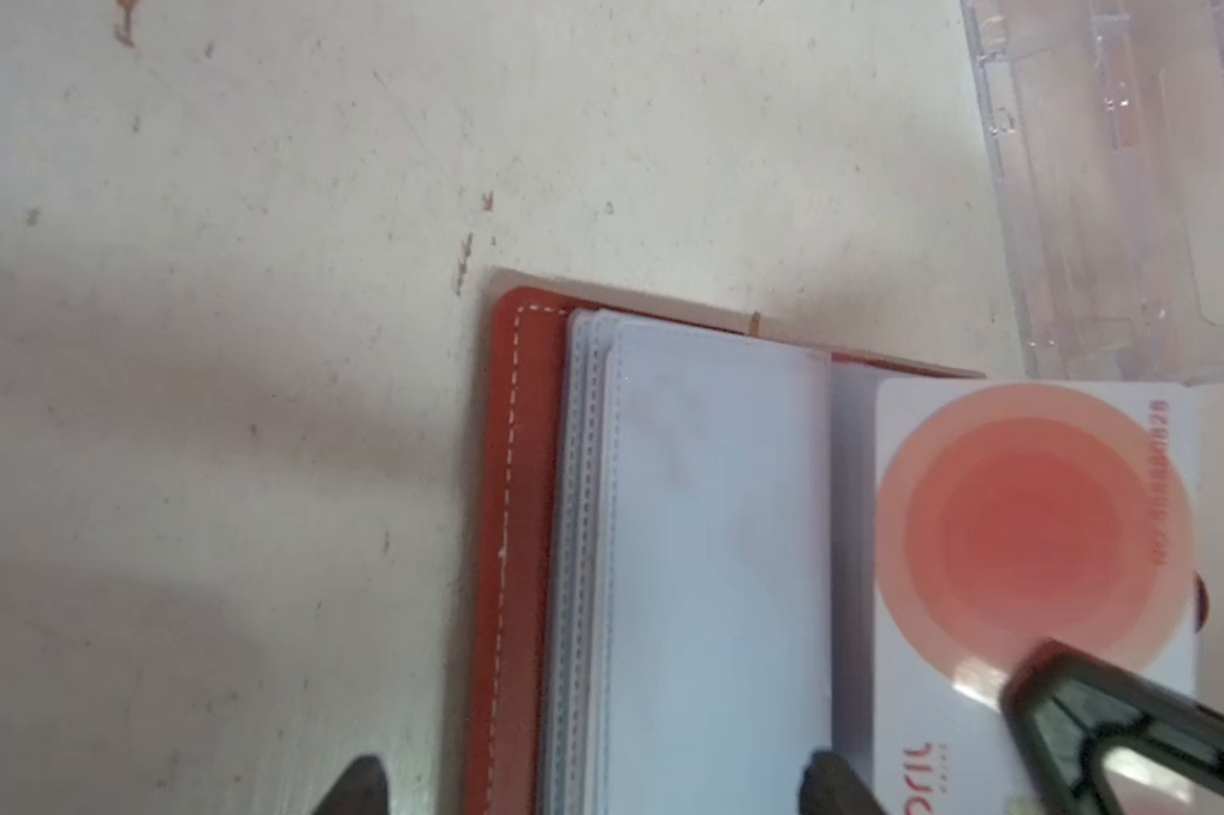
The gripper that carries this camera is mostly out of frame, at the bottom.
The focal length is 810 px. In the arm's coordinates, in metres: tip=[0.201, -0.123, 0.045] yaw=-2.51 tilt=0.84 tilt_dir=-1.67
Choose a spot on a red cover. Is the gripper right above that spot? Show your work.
Red cover: pixel (495, 701)
Going straight down, the gripper lands at: (440, 724)
Gap right in the image ≈ 0.008 m
Gap up in the image ≈ 0.002 m
Image right, in the arm's axes = (cos(yaw), sin(yaw)) = (cos(-2.51), sin(-2.51)) = (-0.807, -0.590)
Image up, in the arm's axes = (-sin(yaw), cos(yaw)) = (0.590, -0.807)
Move = gap right × image right + gap up × image up = 0.008 × (-0.807, -0.590) + 0.002 × (0.590, -0.807) = (-0.005, -0.006) m
New position = tip + move = (0.201, -0.123) + (-0.005, -0.006) = (0.196, -0.129) m
Distance to move = √((-0.005)² + (-0.006)²) = 0.008 m
Lined up (within 0.02 m)? 0.008 < 0.02, so yes
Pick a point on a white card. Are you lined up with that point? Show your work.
White card: pixel (1033, 535)
Going straight down, the gripper lands at: (440, 724)
Gap right in the image ≈ 0.098 m
Gap up in the image ≈ 0.024 m
Image right, in the arm's axes = (cos(yaw), sin(yaw)) = (cos(-2.51), sin(-2.51)) = (-0.807, -0.590)
Image up, in the arm's axes = (-sin(yaw), cos(yaw)) = (0.590, -0.807)
Move = gap right × image right + gap up × image up = 0.098 × (-0.807, -0.590) + 0.024 × (0.590, -0.807) = (-0.065, -0.077) m
New position = tip + move = (0.201, -0.123) + (-0.065, -0.077) = (0.136, -0.200) m
Distance to move = √((-0.065)² + (-0.077)²) = 0.101 m
Lined up (within 0.02 m)? 0.101 ≥ 0.02, so no
